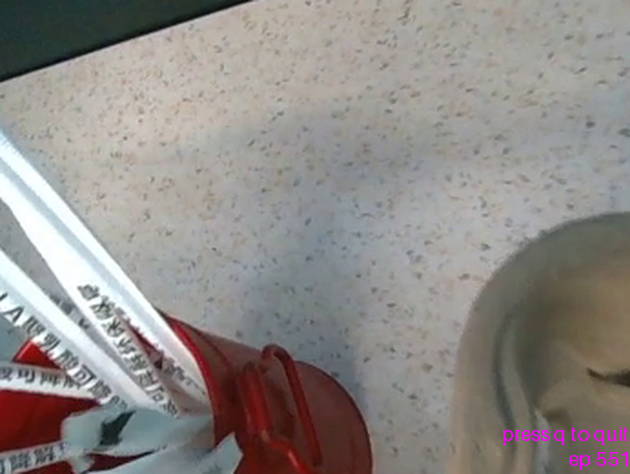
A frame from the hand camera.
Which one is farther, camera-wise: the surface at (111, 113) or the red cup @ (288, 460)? the surface at (111, 113)
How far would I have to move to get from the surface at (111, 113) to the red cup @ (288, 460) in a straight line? 10.4 in
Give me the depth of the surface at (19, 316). 8.0 in
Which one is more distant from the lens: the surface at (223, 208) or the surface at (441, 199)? the surface at (223, 208)
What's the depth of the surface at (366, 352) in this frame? 11.9 in
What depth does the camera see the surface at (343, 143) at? 13.3 in
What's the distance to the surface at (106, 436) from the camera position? 9.2 in
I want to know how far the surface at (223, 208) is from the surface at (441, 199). 4.4 in
